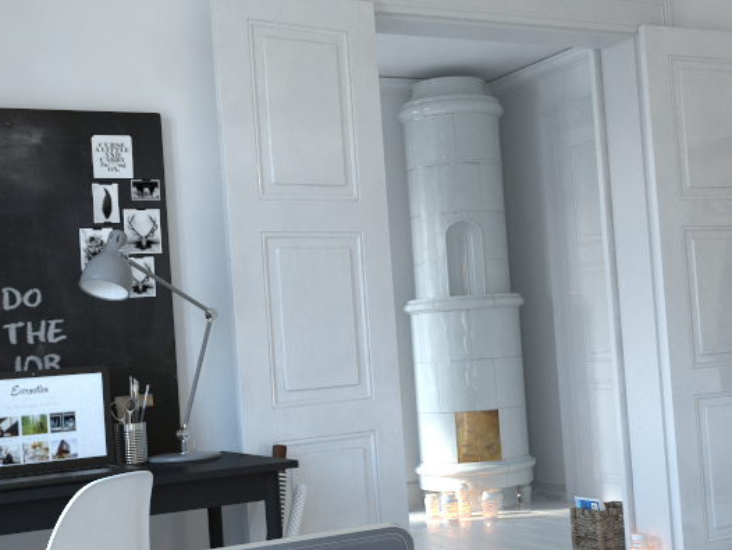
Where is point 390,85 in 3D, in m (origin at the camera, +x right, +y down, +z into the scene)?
(0.16, -1.23, 8.08)

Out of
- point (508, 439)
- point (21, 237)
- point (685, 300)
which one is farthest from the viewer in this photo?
point (508, 439)

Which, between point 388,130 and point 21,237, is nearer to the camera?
point 21,237

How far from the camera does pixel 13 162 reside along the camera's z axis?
13.2 ft

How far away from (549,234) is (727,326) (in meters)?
2.70

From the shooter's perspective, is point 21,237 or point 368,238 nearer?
point 21,237

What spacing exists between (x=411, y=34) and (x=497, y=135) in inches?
118

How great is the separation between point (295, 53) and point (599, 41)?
154 centimetres

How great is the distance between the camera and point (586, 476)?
7.61 m

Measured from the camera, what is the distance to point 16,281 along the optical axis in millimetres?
3987

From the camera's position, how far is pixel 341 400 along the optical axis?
439 cm

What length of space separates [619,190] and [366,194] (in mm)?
1397

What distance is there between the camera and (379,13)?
471 cm

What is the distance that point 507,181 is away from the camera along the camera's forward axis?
27.6 feet

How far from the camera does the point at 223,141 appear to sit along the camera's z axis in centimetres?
421

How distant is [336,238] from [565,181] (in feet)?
11.7

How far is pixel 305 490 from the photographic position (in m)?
3.99

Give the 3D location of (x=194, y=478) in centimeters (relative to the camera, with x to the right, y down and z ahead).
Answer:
(-47, 56, 344)

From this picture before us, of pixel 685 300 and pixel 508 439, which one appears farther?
pixel 508 439

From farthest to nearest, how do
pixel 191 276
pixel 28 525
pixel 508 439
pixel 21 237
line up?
pixel 508 439
pixel 191 276
pixel 21 237
pixel 28 525

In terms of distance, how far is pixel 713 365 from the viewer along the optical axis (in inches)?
205

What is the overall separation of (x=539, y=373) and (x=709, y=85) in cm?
322

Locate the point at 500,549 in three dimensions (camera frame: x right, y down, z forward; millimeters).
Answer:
(682, 1392, 6207)
